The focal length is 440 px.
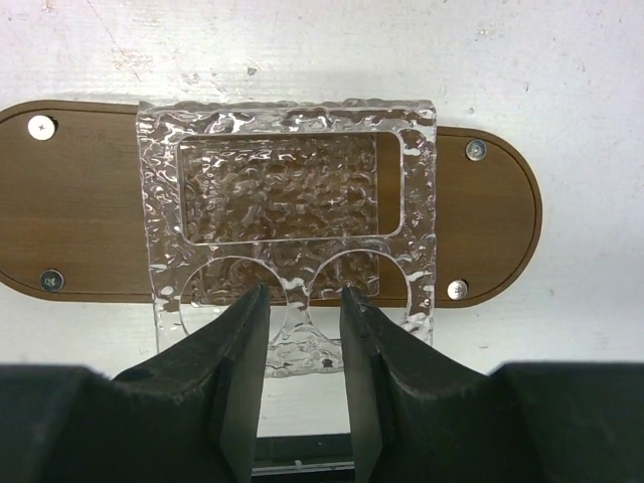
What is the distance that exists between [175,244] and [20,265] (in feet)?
0.415

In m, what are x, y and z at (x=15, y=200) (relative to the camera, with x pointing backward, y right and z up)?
(-0.211, -0.152, 0.020)

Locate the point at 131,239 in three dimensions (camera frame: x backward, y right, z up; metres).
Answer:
(-0.222, -0.098, 0.001)

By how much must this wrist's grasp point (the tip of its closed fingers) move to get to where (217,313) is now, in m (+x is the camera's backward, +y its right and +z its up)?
(0.000, -0.030, -0.007)

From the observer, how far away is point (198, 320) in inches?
5.85

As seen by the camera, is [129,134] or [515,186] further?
[515,186]

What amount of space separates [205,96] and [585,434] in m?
0.246

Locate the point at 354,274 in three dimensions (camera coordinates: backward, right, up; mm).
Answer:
(-154, 11, -11)

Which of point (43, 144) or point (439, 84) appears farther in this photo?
point (439, 84)

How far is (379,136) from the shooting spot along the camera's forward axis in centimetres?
14.8

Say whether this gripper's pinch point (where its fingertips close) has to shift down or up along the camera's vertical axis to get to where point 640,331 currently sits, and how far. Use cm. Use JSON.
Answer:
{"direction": "down", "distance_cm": 4.5}

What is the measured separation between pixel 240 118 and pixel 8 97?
0.562ft

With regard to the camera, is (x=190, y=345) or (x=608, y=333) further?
(x=608, y=333)

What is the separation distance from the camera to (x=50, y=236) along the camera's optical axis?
0.710 ft

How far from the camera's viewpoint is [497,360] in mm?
293

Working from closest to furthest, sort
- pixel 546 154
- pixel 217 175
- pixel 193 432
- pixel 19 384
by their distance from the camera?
pixel 19 384 → pixel 193 432 → pixel 217 175 → pixel 546 154

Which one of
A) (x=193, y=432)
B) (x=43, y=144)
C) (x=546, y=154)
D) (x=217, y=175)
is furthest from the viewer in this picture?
(x=546, y=154)

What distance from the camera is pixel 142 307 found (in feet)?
0.834

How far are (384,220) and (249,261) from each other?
0.049 metres

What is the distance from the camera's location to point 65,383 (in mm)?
32

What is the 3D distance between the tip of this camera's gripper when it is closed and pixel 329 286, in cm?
1.0

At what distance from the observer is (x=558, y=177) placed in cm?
28.0

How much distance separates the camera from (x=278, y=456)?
0.282 meters

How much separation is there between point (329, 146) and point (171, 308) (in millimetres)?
76

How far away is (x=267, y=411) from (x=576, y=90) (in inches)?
10.99

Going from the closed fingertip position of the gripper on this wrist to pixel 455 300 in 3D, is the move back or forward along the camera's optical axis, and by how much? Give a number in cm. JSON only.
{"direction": "forward", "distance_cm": 10.4}

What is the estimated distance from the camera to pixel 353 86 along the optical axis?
253 millimetres
